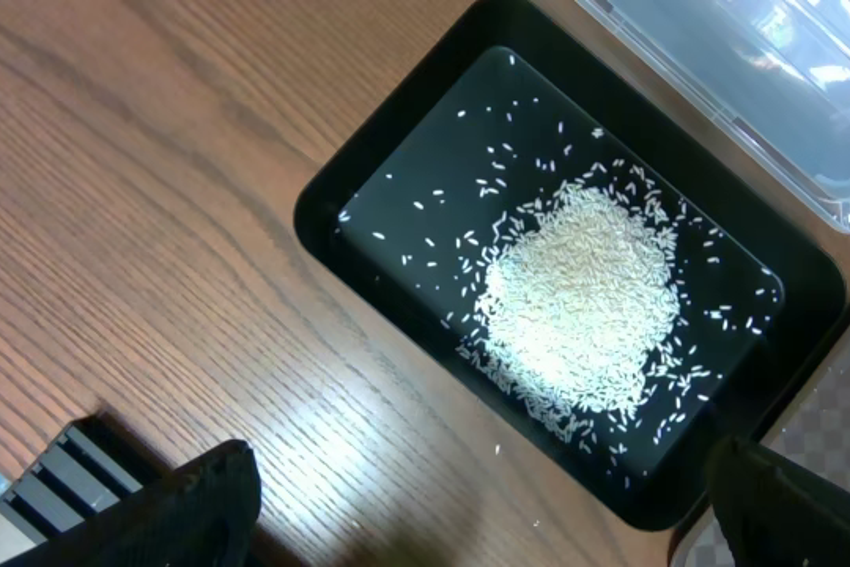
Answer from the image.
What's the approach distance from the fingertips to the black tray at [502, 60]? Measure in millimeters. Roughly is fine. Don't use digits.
Two hundred eighty millimetres

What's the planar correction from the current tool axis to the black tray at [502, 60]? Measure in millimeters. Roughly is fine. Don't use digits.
Right by fourteen millimetres and up by fifty-eight millimetres

